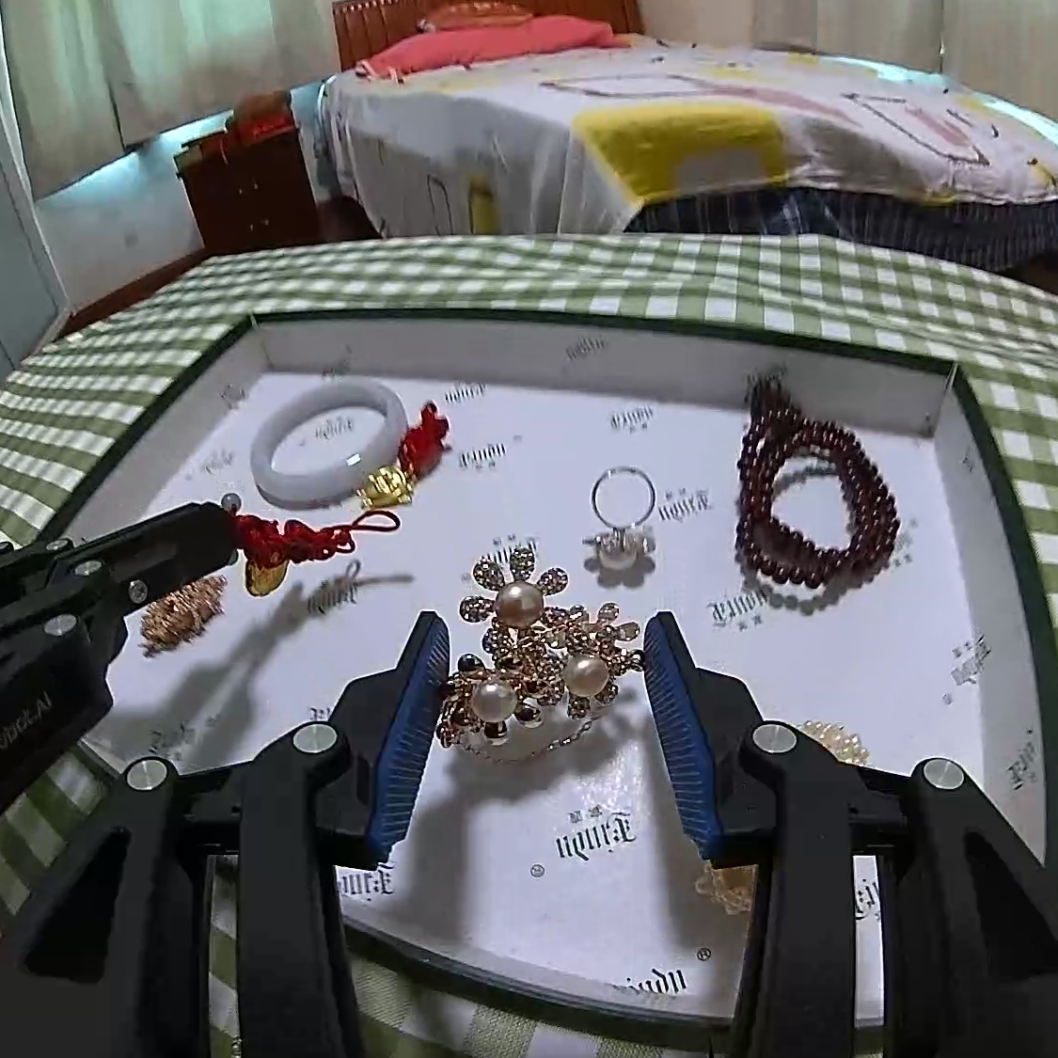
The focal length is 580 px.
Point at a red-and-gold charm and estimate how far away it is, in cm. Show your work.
Position in the image: (405, 463)
Endpoints: (373, 509), (444, 418)
Span in the image = √((444 - 373)² + (509 - 418)²) = 115 px
Real span ≈ 4.3 cm
Depth = focal length × real span / span in the image = 580 × 4.3 / 115 = 21.7 cm
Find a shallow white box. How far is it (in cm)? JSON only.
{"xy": [1007, 594], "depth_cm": 12.5}
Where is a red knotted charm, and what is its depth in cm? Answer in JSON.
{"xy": [302, 536], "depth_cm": 15.1}
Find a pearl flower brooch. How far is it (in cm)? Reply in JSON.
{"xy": [537, 660], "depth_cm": 11.8}
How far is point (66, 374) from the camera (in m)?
0.35
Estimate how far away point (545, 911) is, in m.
0.11
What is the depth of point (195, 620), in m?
0.17
